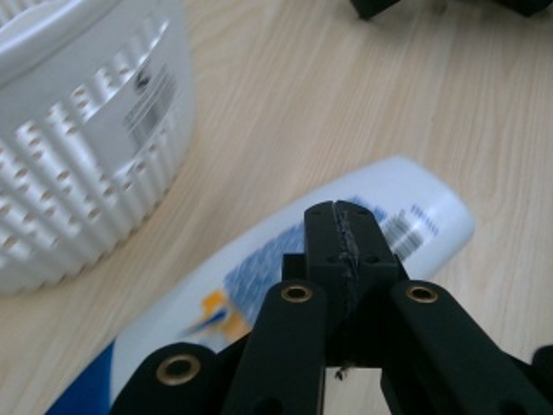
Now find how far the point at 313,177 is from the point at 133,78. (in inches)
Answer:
About 3.9 in, straight-line.
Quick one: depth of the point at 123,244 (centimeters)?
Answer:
Somewhere near 16.8 cm.
